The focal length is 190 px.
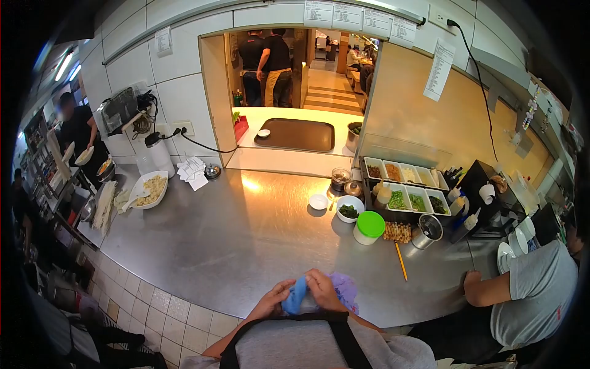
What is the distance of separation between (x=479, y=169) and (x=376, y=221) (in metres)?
0.60

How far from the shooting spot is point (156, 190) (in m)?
0.68

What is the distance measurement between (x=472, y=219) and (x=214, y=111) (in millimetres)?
1124

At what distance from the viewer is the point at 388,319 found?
43.9cm

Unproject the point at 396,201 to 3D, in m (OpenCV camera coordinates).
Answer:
(0.384, 0.029, 0.690)

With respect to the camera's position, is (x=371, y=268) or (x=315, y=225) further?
(x=315, y=225)

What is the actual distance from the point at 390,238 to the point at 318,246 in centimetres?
27.5

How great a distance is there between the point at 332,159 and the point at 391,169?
292mm

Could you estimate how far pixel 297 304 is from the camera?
376 millimetres

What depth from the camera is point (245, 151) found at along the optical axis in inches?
36.46

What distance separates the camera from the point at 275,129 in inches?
43.21

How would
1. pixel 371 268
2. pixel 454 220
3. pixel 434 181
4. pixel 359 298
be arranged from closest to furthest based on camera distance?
pixel 359 298 → pixel 371 268 → pixel 454 220 → pixel 434 181

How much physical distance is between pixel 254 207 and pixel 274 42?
2.09m

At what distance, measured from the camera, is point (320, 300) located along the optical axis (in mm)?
378

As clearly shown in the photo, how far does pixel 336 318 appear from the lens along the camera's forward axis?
0.951ft

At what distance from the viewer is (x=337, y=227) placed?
669mm

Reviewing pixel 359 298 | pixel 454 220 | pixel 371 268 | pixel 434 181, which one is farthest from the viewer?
pixel 434 181

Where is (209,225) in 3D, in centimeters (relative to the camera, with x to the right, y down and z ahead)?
(-33.9, 11.5, 63.6)

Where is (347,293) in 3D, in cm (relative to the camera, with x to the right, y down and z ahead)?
(13.5, 29.0, 48.5)

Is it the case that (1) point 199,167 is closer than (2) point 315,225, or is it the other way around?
(2) point 315,225

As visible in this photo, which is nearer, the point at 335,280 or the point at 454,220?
the point at 335,280

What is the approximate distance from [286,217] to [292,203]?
6.9 centimetres

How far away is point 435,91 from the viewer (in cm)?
45.3
